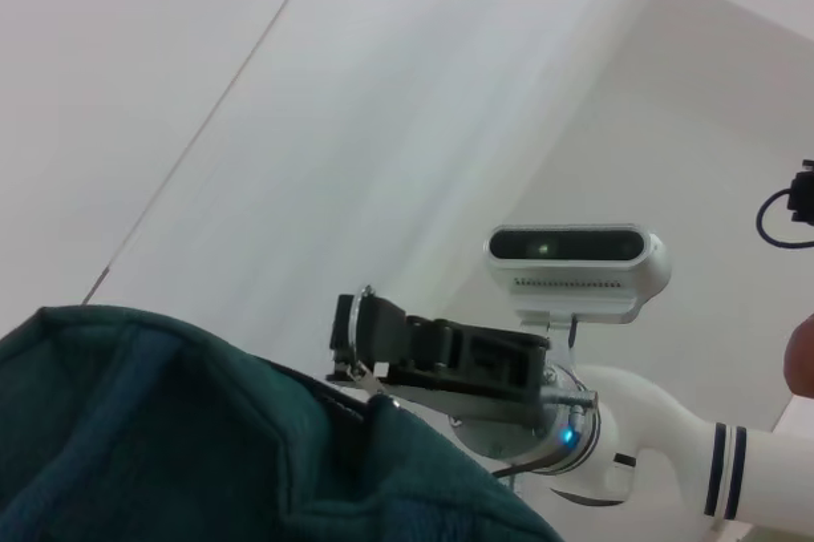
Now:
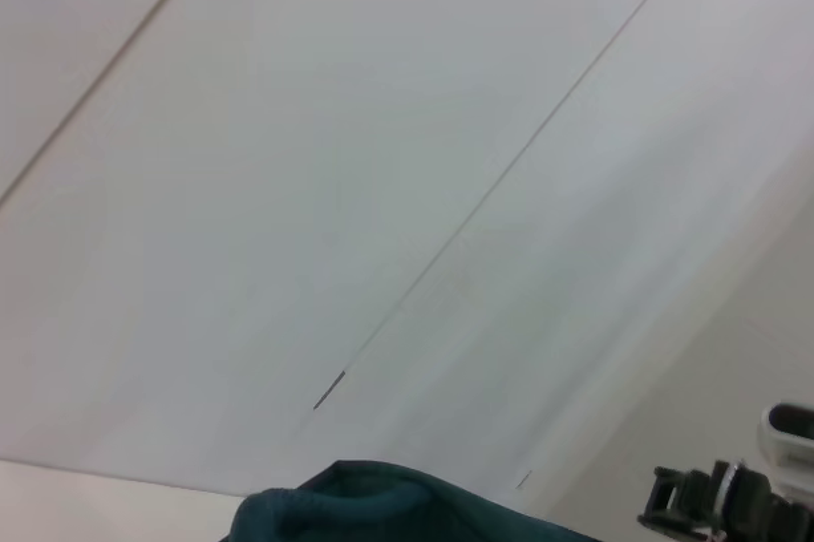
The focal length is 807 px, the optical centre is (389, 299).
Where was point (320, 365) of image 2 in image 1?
[75, 255]
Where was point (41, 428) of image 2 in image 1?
out of view
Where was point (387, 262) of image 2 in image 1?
[137, 127]
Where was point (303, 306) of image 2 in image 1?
[35, 178]
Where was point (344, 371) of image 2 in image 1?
[108, 262]
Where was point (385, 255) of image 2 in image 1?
[134, 119]
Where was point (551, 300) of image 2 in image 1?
[344, 184]
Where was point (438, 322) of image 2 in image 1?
[217, 205]
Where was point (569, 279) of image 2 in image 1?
[359, 161]
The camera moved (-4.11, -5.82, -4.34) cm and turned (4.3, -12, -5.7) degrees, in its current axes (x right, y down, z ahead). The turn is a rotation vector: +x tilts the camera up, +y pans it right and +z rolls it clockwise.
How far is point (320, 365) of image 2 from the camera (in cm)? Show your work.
Same point in image 1: (75, 255)
Lens distortion: small
With the camera's turn undone = (75, 255) rotated by (-4.3, 12, 5.7) degrees = (260, 295)
Disparity in y = 295 - 365 = -70 px
Pixels from centre = 295 - 299 = -4 px
Depth = (focal length · move down - pixels from centre · move ahead) / disparity = (807 · (-5.82) - (-4) · (-4.34)) / (-70) = (-4696.74 - 17.36) / (-70) = -4714.1 / (-70) = 67.3 cm
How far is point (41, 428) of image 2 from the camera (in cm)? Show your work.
Same point in image 1: out of view, so can't triangulate
Estimated depth ≈ 49.5 cm
